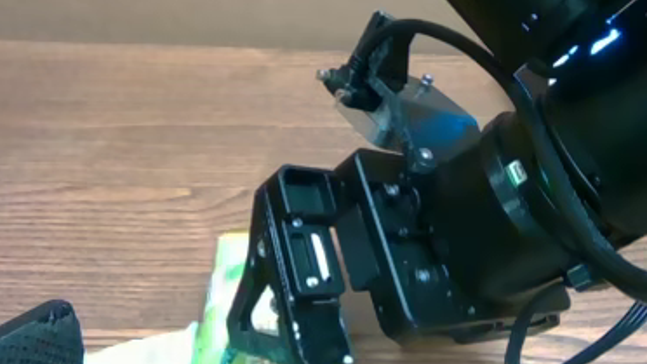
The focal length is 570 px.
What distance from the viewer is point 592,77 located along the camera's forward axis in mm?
147

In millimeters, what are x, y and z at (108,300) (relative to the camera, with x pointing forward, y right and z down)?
(322, -116, 63)

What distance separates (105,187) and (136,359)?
173 millimetres

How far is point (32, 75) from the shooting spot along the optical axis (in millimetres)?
540

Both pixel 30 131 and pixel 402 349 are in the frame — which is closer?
pixel 402 349

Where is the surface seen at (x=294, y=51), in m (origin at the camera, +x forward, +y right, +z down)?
(0.601, -0.030, -0.140)

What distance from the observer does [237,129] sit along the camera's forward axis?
1.538 ft

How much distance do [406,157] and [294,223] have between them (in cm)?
5.1

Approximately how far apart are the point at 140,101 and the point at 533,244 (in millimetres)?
416

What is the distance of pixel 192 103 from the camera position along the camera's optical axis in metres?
0.50

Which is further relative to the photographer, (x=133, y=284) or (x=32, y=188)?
(x=32, y=188)

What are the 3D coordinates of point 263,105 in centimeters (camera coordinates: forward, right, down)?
(50.3, -5.2, -6.8)

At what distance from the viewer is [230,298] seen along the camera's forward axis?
25.6 centimetres

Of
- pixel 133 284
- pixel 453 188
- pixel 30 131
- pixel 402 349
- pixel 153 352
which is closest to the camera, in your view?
pixel 453 188

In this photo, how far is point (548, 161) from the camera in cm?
15.4

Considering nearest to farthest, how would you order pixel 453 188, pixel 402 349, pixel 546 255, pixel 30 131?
pixel 546 255 → pixel 453 188 → pixel 402 349 → pixel 30 131

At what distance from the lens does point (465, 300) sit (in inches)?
7.18

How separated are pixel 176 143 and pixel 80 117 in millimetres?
94

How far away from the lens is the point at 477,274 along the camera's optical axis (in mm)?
178

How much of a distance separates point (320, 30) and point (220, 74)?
0.12 meters

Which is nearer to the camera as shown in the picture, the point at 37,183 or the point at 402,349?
the point at 402,349

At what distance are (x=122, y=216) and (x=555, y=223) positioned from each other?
0.30m

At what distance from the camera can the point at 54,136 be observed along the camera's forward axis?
456 mm
